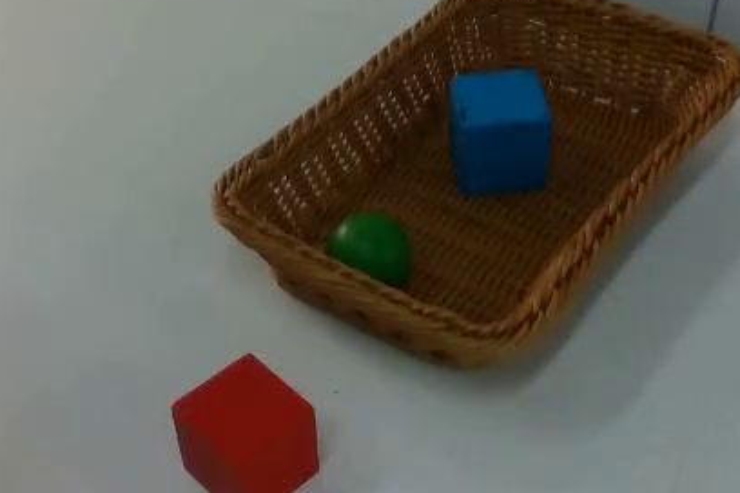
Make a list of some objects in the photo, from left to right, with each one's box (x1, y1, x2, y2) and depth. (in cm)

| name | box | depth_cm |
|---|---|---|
| green ball | [328, 212, 412, 286] | 56.5 |
| blue cube | [450, 71, 553, 196] | 60.1 |

